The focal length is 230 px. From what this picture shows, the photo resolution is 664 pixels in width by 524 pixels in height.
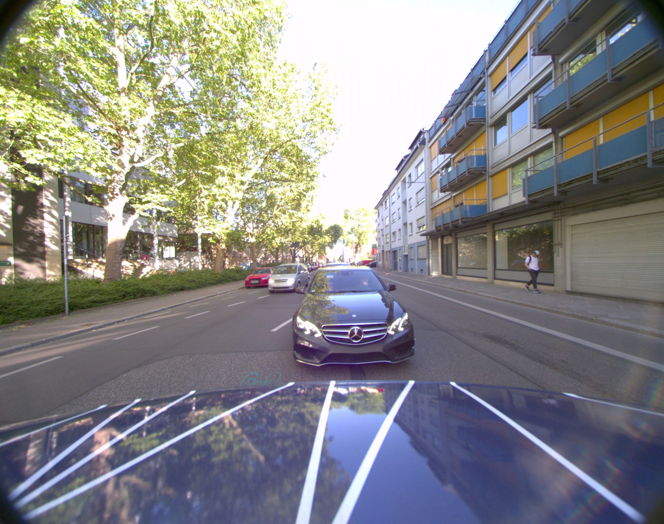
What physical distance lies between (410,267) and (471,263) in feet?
34.0

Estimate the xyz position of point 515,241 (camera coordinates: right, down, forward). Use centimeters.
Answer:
(1307, -164, 1673)

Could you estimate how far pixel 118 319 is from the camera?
7.73m

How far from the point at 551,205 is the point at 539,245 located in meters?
9.95

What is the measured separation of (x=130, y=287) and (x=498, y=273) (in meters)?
17.9

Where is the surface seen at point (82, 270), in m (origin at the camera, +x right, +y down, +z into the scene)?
(-16.32, 0.38, 15.16)

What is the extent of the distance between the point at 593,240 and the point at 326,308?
32.6 feet

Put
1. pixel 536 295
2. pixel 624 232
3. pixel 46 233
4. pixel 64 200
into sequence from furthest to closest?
pixel 64 200 > pixel 46 233 > pixel 536 295 > pixel 624 232

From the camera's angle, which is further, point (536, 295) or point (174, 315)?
point (536, 295)

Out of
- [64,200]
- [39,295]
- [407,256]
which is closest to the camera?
[39,295]

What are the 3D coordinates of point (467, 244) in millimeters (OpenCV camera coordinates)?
(9629, -1403, 16753)

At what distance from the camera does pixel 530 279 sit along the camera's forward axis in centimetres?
971

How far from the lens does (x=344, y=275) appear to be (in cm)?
512

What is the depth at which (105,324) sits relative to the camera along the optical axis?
23.5 feet

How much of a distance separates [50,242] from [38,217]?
1.45 m

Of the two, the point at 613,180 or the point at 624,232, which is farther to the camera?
the point at 624,232

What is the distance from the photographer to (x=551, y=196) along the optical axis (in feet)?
25.5

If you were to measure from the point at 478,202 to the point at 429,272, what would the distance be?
8.79 meters

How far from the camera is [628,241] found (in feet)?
23.0

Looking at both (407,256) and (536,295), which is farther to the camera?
(407,256)

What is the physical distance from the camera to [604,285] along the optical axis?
24.9ft

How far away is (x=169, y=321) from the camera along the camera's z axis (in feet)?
25.0

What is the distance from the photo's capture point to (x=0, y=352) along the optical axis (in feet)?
16.3
